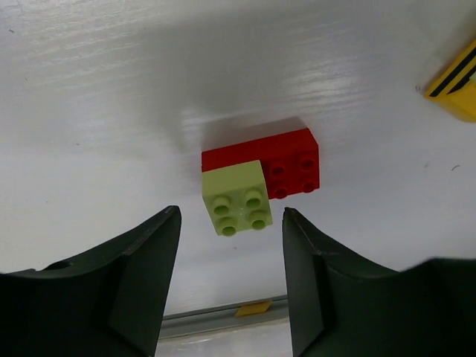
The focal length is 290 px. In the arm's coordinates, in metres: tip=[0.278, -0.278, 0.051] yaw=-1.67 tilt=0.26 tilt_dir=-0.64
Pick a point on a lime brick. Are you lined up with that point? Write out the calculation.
Lime brick: at (236, 196)
Going straight down, the gripper lands at: (226, 213)
Gap right in the picture ~ 0.005 m
Gap up in the picture ~ 0.011 m
Picture right, in the arm's axes = (cos(yaw), sin(yaw)) = (cos(-1.67), sin(-1.67)) = (-0.099, -0.995)
Picture up, in the arm's axes = (-sin(yaw), cos(yaw)) = (0.995, -0.099)
Move = gap right * picture right + gap up * picture up = 0.005 * (-0.099, -0.995) + 0.011 * (0.995, -0.099) = (0.010, -0.006) m
Target = tip + move = (0.278, -0.278) + (0.010, -0.006) = (0.288, -0.284) m
Length of the move = sqrt(0.010**2 + (-0.006)**2) = 0.012 m
Lined up (within 0.02 m)? 0.012 < 0.02, so yes
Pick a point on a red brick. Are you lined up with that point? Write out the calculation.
Red brick: at (294, 167)
Going straight down, the gripper lands at: (226, 213)
Gap right in the picture ~ 0.039 m
Gap up in the picture ~ 0.013 m
Picture right, in the arm's axes = (cos(yaw), sin(yaw)) = (cos(-1.67), sin(-1.67)) = (-0.099, -0.995)
Picture up, in the arm's axes = (-sin(yaw), cos(yaw)) = (0.995, -0.099)
Move = gap right * picture right + gap up * picture up = 0.039 * (-0.099, -0.995) + 0.013 * (0.995, -0.099) = (0.009, -0.040) m
Target = tip + move = (0.278, -0.278) + (0.009, -0.040) = (0.287, -0.318) m
Length of the move = sqrt(0.009**2 + (-0.040)**2) = 0.041 m
Lined up (within 0.02 m)? 0.041 >= 0.02, so no
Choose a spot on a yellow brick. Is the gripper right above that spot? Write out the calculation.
Yellow brick: at (457, 82)
Going straight down, the gripper lands at: (226, 213)
Gap right in the picture ~ 0.115 m
Gap up in the picture ~ 0.058 m
Picture right, in the arm's axes = (cos(yaw), sin(yaw)) = (cos(-1.67), sin(-1.67)) = (-0.099, -0.995)
Picture up, in the arm's axes = (-sin(yaw), cos(yaw)) = (0.995, -0.099)
Move = gap right * picture right + gap up * picture up = 0.115 * (-0.099, -0.995) + 0.058 * (0.995, -0.099) = (0.046, -0.120) m
Target = tip + move = (0.278, -0.278) + (0.046, -0.120) = (0.324, -0.398) m
Length of the move = sqrt(0.046**2 + (-0.120)**2) = 0.129 m
Lined up (within 0.02 m)? 0.129 >= 0.02, so no
